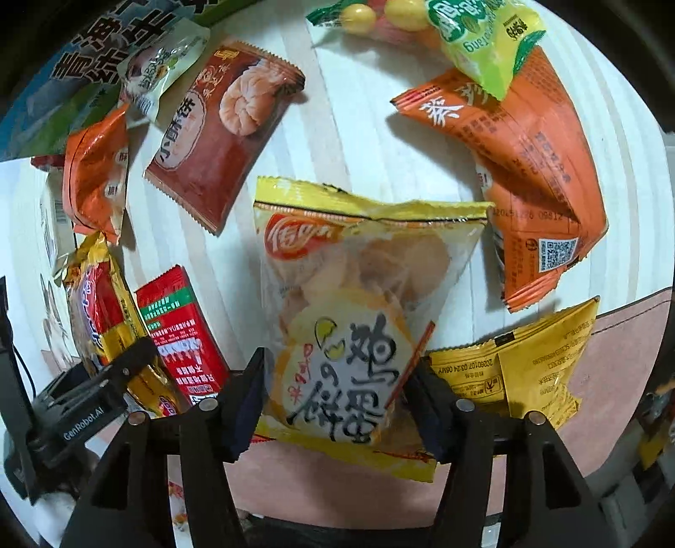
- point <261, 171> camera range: 108 mm
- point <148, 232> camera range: 132 mm
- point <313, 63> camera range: 87 mm
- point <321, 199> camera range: 95 mm
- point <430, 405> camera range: 67 mm
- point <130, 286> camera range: 152 mm
